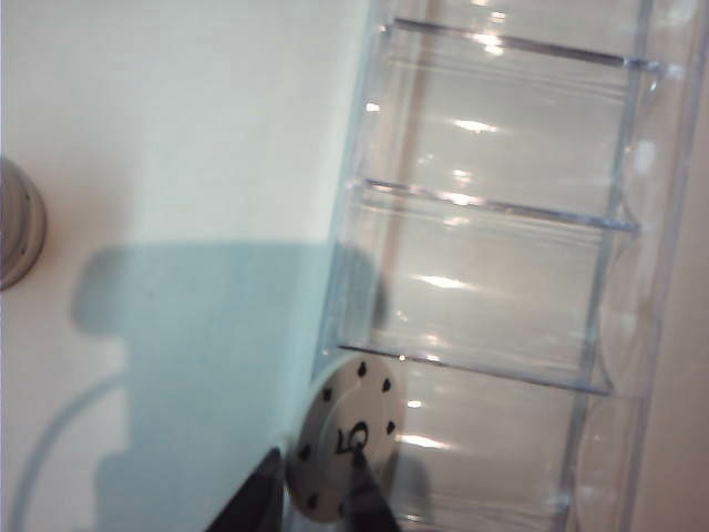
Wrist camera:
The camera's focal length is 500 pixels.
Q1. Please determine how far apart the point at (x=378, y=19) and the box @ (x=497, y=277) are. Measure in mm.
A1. 78

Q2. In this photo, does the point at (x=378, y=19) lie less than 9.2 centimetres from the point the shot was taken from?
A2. No

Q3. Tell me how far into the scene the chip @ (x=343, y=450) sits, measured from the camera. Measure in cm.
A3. 11.2

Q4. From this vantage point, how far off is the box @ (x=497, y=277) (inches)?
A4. 5.4

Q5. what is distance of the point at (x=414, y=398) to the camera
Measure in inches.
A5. 5.4

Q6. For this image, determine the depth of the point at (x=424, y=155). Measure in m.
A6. 0.138

